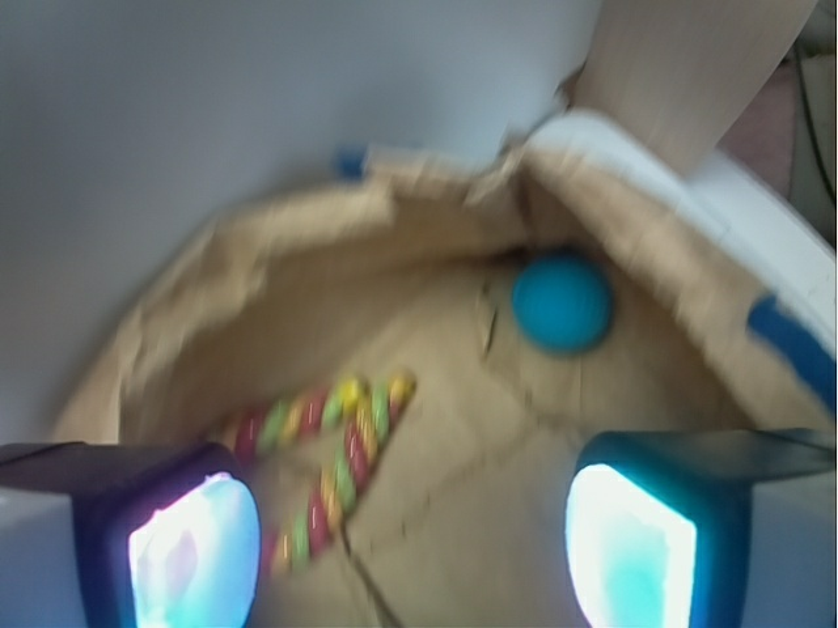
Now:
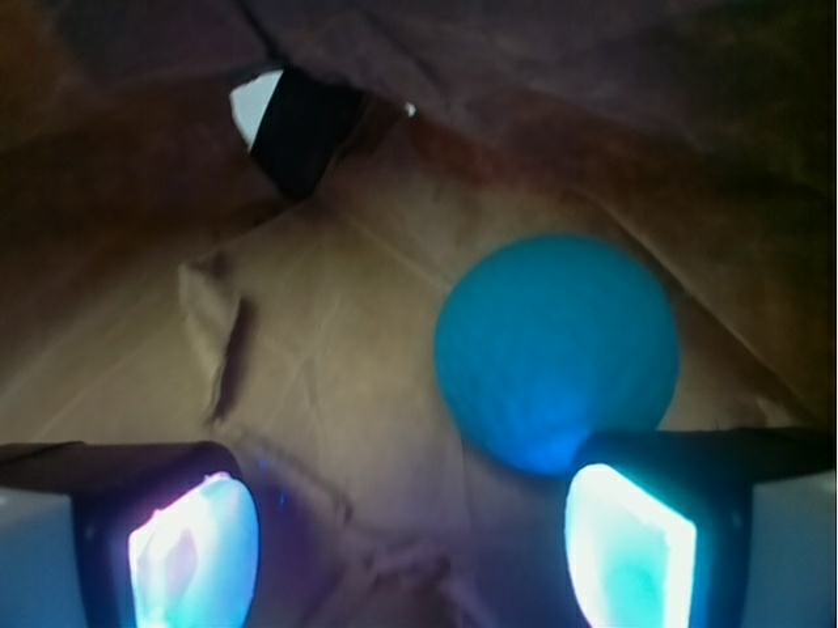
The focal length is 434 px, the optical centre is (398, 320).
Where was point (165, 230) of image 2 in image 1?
[452, 267]
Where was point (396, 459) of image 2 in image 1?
[551, 379]
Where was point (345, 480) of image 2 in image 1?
[529, 384]
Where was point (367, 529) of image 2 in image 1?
[537, 404]
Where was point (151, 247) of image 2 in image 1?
[446, 274]
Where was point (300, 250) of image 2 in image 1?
[514, 281]
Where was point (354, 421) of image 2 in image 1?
[535, 361]
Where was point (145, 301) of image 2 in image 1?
[444, 299]
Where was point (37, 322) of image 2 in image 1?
[399, 305]
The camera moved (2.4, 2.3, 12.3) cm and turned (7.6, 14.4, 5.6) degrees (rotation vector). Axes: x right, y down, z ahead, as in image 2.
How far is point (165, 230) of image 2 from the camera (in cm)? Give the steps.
In image 1: (452, 267)
Lens distortion: small
Corrected for the turn = (452, 267) rotated by (-7.6, -14.4, -5.6) degrees = (340, 325)
Disparity in x = 340 - 165 = 175 px
Pixels from centre = 340 - 398 = -58 px
Depth = (focal length × move right - pixels from centre × move ahead) / disparity = (434 × 2.4 - (-58) × 12.3) / 175 = (1041.6 - (-713.4)) / 175 = 1755 / 175 = 10.0 cm
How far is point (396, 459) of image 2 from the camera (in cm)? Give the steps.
In image 1: (551, 379)
Lens distortion: small
Corrected for the turn = (551, 379) rotated by (-7.6, -14.4, -5.6) degrees = (446, 425)
Disparity in x = 446 - 396 = 50 px
Pixels from centre = 446 - 398 = 48 px
Depth = (focal length × move right - pixels from centre × move ahead) / disparity = (434 × 2.4 - 48 × 12.3) / 50 = (1041.6 - 590.4) / 50 = 451.2 / 50 = 9.0 cm
